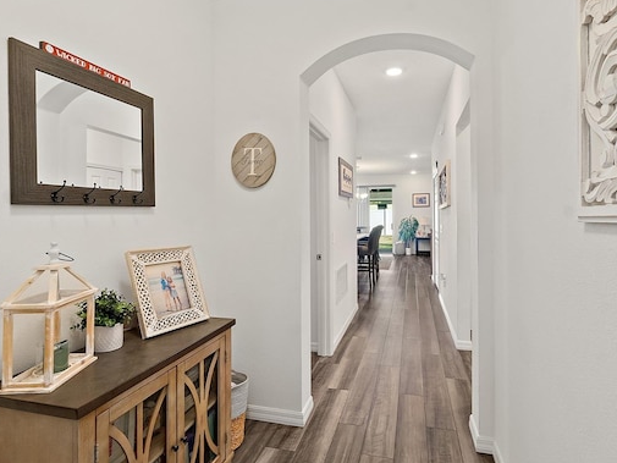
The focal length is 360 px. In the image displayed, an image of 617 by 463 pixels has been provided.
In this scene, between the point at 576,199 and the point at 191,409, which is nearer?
the point at 576,199

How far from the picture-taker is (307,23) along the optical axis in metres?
2.22

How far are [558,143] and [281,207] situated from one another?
1.54 metres

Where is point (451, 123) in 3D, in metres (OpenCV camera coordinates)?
(1.59, -1.19, 3.86)

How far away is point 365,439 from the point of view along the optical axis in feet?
6.78

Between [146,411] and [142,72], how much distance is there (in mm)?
1542

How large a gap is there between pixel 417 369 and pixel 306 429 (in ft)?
4.17

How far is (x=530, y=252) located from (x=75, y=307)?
5.88 ft

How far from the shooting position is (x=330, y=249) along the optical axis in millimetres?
3481

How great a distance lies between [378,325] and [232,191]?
2.76 m

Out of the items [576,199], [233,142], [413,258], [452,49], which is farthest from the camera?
[413,258]

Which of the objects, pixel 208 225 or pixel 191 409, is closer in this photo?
pixel 191 409

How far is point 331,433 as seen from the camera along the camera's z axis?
7.04 feet

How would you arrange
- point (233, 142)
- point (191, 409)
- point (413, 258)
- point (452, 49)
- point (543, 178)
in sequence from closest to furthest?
point (543, 178), point (191, 409), point (452, 49), point (233, 142), point (413, 258)

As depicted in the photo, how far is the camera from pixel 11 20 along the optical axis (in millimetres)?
1282

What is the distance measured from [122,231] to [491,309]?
1.93 metres

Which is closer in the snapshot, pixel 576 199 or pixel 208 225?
pixel 576 199

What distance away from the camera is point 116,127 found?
1681 mm

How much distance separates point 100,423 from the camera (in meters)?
1.08

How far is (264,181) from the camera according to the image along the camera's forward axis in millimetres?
2277

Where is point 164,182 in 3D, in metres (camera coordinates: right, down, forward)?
(-0.77, -0.26, 1.99)

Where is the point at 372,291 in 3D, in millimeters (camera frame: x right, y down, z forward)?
(1164, 1083, 6341)

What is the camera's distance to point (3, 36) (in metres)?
1.25
